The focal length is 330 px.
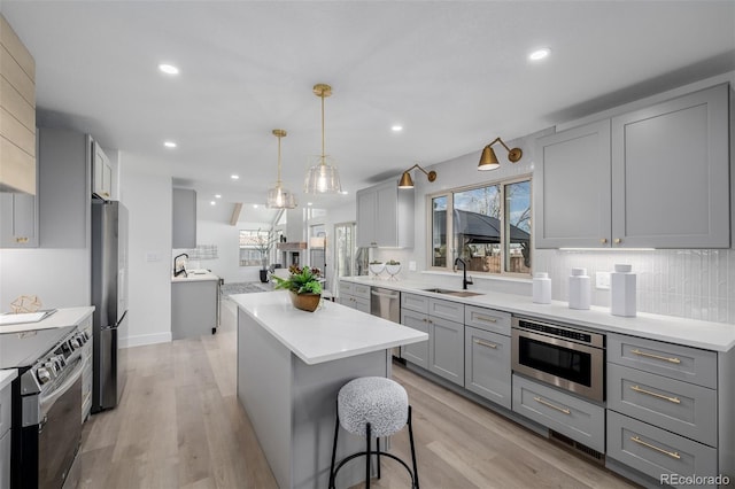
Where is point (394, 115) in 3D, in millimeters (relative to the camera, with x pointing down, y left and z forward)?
(-1045, -218, 2672)

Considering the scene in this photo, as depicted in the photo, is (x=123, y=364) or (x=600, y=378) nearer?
(x=600, y=378)

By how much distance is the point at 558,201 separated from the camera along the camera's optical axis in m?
2.62

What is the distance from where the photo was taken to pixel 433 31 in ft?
5.33

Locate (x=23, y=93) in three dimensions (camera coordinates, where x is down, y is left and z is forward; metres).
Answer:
(-0.73, 1.67, 1.60)

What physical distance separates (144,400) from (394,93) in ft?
11.0

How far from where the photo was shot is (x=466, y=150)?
3650 mm

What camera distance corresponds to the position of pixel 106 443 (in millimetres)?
2303

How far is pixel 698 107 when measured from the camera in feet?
6.29

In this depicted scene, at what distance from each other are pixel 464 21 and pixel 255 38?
1028mm

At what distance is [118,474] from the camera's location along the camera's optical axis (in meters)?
2.00

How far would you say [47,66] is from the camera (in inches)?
75.9

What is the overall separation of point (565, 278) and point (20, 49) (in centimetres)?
382

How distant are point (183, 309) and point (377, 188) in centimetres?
342

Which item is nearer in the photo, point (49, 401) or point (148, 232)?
point (49, 401)

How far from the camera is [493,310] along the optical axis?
8.94 ft

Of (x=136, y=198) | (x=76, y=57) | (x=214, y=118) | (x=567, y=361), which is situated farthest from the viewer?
(x=136, y=198)

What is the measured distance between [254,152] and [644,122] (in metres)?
3.44

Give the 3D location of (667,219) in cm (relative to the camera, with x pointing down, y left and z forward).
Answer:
(-15, -186, 204)

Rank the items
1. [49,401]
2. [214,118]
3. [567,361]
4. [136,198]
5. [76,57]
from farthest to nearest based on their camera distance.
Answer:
[136,198]
[214,118]
[567,361]
[76,57]
[49,401]

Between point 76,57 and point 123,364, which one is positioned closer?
point 76,57

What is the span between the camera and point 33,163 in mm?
1703

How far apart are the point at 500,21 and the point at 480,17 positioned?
0.33ft
